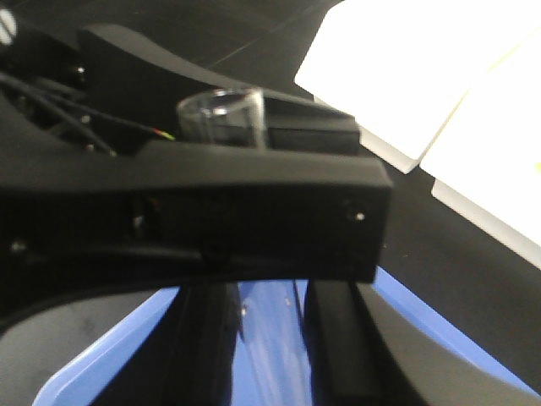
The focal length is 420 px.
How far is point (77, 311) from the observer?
36.6 centimetres

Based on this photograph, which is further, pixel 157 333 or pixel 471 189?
pixel 471 189

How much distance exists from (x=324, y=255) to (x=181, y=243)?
0.028 metres

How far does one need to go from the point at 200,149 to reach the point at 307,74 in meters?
0.377

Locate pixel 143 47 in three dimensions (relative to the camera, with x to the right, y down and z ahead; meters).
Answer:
(-0.043, -0.049, 0.144)

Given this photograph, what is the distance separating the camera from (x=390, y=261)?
0.379 m

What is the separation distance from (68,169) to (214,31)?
59.4cm

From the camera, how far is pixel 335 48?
0.442 metres

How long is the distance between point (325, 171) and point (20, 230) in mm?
50

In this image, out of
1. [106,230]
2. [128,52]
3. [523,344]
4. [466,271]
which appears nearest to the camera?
[106,230]

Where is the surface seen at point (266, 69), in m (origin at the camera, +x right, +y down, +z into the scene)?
(-0.006, -0.162, 0.559)

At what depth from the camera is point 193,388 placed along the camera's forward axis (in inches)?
2.86

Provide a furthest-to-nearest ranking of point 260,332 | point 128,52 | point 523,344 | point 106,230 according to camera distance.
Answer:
point 523,344, point 128,52, point 260,332, point 106,230

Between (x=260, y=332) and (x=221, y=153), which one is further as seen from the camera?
(x=260, y=332)

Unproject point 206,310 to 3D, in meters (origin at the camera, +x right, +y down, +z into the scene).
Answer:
(-0.013, 0.025, 0.089)

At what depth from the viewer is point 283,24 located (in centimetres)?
62.0

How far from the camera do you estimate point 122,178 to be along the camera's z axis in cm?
6.9

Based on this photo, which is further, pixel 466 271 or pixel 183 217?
pixel 466 271

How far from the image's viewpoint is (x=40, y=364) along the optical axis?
0.340 m

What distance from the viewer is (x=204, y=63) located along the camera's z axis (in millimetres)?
569

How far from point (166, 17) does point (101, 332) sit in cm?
47.6

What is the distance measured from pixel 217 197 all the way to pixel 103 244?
0.066 feet

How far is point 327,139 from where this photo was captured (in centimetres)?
13.0
